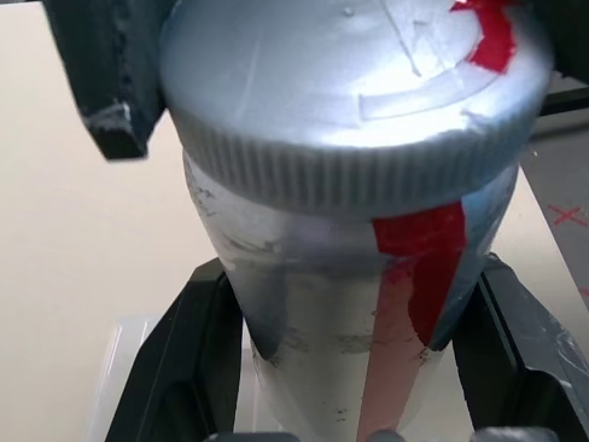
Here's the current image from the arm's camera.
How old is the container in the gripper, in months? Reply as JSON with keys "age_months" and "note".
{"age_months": null, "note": "can't tell the age from a photo"}
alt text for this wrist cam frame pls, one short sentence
A scuffed silver container with red markings sits between black gripper fingers above a pale surface.
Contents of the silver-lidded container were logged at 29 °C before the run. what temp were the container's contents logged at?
The contents were logged at 29 °C.
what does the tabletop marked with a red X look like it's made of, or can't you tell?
can't tell, just a grey surface
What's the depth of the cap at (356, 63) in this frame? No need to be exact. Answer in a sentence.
The distance from the camera to the cap at (356, 63) is 3 inches.
